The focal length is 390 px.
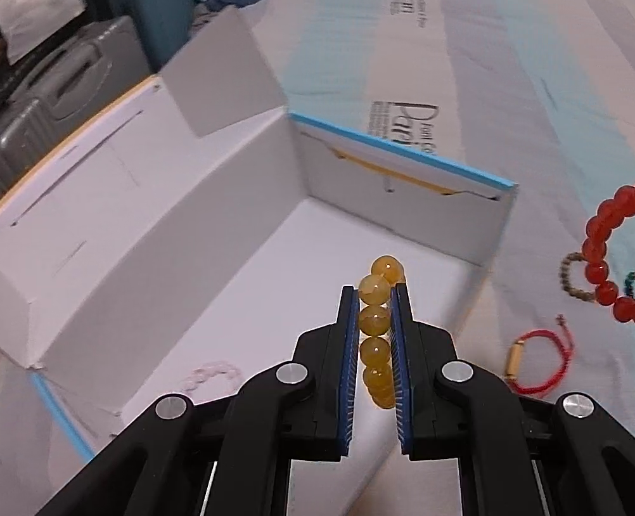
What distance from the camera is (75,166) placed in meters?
0.427

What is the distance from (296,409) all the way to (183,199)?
26.8cm

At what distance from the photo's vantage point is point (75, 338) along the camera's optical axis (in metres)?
0.263

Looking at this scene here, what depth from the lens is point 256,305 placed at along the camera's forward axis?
0.380 metres

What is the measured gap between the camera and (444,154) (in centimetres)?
47.6

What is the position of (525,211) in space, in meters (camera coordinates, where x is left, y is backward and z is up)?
(-0.239, -0.403, 0.050)

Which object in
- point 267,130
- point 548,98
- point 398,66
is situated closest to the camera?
point 267,130

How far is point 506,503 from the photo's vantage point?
45 mm

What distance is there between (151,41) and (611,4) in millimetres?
1260

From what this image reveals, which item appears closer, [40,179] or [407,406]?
[407,406]

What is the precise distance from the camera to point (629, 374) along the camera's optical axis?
0.897 feet

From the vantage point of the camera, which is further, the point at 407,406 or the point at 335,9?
the point at 335,9

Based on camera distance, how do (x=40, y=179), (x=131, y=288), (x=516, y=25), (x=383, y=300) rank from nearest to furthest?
(x=383, y=300), (x=131, y=288), (x=40, y=179), (x=516, y=25)

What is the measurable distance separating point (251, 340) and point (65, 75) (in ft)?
1.972

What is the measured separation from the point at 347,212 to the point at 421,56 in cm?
41.1

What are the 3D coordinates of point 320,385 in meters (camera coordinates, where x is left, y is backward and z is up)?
(0.000, -0.082, -0.028)

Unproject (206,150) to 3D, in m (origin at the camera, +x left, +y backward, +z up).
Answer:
(0.157, -0.513, 0.144)

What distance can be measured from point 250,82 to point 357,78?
305 mm

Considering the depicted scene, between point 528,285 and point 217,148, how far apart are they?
415 millimetres

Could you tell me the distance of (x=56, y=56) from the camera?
0.572 meters

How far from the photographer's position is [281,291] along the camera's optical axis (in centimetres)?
38.6

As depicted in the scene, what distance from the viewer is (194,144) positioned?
0.525 m
